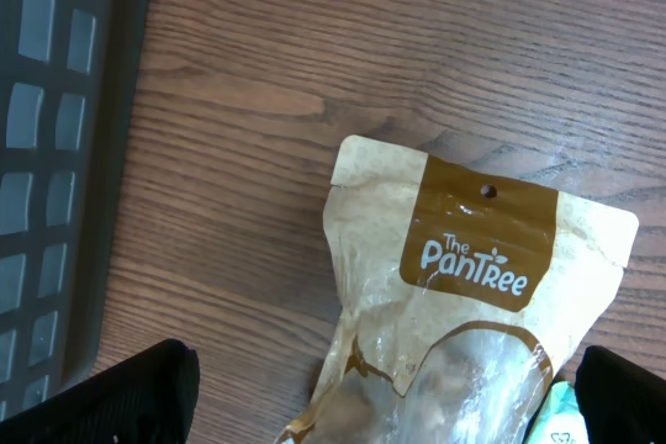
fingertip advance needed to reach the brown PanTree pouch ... 8.6 cm
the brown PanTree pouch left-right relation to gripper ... right
